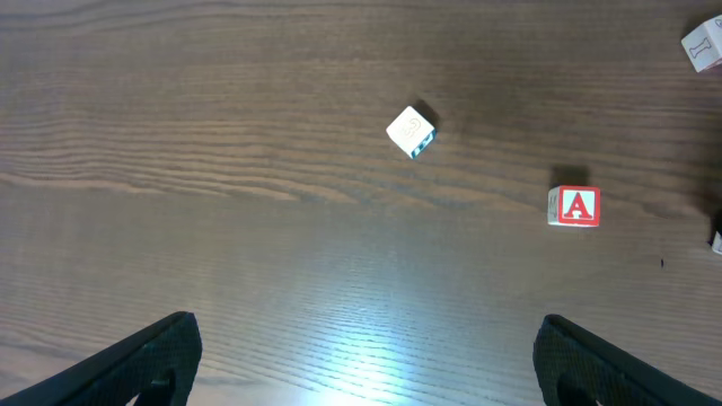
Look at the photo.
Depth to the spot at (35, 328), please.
42.5 centimetres.

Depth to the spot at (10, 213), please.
44.6 centimetres.

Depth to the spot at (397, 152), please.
34.6 centimetres.

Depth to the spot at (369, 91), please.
35.7 centimetres.

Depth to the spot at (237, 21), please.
39.6 centimetres.

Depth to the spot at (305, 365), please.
35.0 centimetres.

